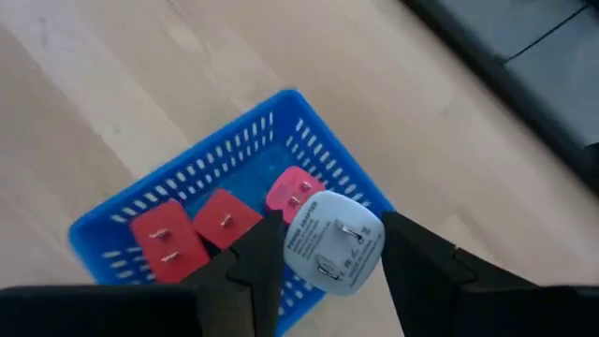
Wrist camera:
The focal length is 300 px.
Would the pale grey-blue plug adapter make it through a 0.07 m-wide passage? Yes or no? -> Yes.
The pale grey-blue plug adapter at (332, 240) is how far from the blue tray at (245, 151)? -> About 0.134 m.
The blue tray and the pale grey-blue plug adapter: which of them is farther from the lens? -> The blue tray.
